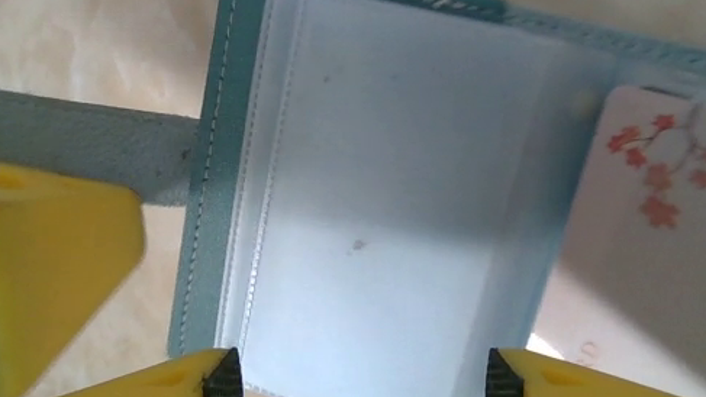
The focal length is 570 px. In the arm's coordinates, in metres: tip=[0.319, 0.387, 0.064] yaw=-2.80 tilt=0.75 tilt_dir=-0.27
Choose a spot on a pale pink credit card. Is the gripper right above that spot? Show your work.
Pale pink credit card: at (687, 244)
Where the gripper would land: (459, 323)
Error right in the picture ≈ 0.041 m
Error up in the picture ≈ 0.020 m
Picture right, in the arm's axes = (cos(yaw), sin(yaw)) = (cos(-2.80), sin(-2.80)) = (-0.942, -0.335)
Picture up, in the arm's axes = (-sin(yaw), cos(yaw)) = (0.335, -0.942)
Move = error right * picture right + error up * picture up = 0.041 * (-0.942, -0.335) + 0.020 * (0.335, -0.942) = (-0.032, -0.033) m
Target = tip + move = (0.319, 0.387) + (-0.032, -0.033) = (0.287, 0.354) m
Length of the move = sqrt((-0.032)^2 + (-0.033)^2) = 0.046 m
Lined up (within 0.02 m)? 0.046 >= 0.02, so no
